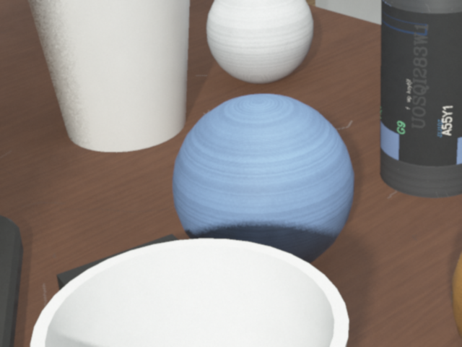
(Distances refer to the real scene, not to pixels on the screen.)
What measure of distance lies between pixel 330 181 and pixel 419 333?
6.0 cm

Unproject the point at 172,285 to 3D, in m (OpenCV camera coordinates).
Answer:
(-0.015, 0.028, 0.245)

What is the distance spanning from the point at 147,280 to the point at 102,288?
1.2cm

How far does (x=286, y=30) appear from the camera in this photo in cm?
49.4

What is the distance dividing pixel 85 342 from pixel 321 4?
2772mm

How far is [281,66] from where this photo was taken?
0.504 meters

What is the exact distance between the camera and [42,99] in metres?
0.528

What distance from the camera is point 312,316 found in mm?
228

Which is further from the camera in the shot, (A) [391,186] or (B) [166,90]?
(B) [166,90]

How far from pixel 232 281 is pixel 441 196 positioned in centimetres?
18.9

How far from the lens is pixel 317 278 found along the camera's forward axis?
226 mm

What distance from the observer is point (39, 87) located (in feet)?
1.783

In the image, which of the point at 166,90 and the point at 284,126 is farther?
the point at 166,90

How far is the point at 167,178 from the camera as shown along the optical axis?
0.440m

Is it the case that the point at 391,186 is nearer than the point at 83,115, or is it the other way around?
the point at 391,186

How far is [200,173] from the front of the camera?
0.336 metres

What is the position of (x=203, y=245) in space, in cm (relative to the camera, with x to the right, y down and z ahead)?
(-0.7, 1.8, 24.1)

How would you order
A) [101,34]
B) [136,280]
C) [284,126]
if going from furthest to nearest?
[101,34] → [284,126] → [136,280]

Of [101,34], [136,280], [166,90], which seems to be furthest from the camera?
[166,90]

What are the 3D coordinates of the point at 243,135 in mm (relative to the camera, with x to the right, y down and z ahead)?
(4, -13, 333)

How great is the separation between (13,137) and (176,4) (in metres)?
0.112

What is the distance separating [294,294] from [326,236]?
0.366ft

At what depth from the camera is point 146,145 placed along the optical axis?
0.468m
